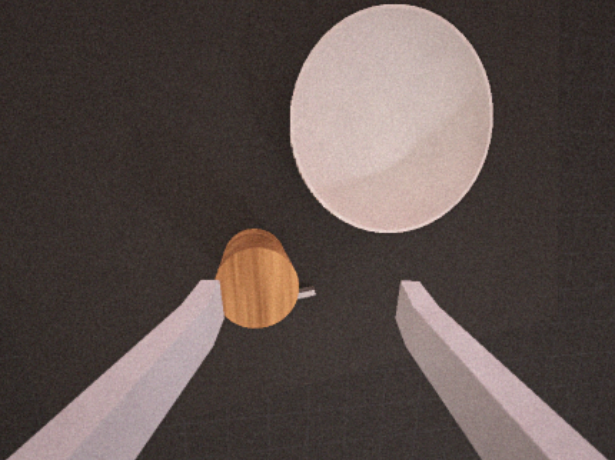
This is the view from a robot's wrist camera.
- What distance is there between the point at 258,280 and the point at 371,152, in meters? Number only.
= 0.155
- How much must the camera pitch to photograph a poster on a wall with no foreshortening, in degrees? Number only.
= 78
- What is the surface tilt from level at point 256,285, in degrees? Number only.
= 0
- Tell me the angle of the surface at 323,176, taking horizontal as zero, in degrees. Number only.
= 35
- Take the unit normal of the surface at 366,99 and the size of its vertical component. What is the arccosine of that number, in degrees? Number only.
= 0
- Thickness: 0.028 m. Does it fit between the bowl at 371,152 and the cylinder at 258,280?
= yes
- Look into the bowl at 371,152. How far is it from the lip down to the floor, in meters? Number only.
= 0.044
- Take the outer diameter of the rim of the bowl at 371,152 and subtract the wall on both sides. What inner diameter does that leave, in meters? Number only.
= 0.149
